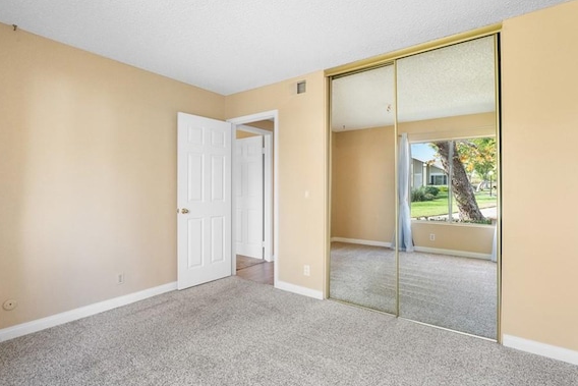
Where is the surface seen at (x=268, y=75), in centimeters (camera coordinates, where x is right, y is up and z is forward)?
(-25, 141, 361)

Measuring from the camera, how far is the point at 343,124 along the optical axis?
374 cm

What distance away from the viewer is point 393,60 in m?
3.07

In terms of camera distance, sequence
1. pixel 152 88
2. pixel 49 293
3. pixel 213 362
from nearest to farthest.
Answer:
pixel 213 362, pixel 49 293, pixel 152 88

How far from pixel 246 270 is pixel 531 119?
12.4 ft

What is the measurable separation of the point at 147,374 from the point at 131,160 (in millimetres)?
2172

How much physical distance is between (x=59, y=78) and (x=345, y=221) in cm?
333

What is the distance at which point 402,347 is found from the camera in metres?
2.43

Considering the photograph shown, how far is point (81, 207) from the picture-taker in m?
2.88

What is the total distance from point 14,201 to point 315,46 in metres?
2.96

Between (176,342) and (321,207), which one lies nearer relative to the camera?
(176,342)

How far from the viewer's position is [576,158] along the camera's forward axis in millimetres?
2195

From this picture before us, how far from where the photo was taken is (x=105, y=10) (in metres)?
2.23

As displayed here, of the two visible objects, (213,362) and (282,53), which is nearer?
(213,362)

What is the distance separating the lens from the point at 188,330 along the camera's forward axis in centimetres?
265

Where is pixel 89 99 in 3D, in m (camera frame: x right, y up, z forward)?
(-1.99, 0.93, 2.94)

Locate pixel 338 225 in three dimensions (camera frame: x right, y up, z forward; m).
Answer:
(0.60, -0.39, 3.70)

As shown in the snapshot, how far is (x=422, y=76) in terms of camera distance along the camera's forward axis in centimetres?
302

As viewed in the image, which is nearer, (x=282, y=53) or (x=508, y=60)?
(x=508, y=60)

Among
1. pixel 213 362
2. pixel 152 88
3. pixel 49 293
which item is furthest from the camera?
pixel 152 88

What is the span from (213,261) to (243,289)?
0.63 m

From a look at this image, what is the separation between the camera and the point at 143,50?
9.50ft

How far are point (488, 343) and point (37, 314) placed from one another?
382 centimetres
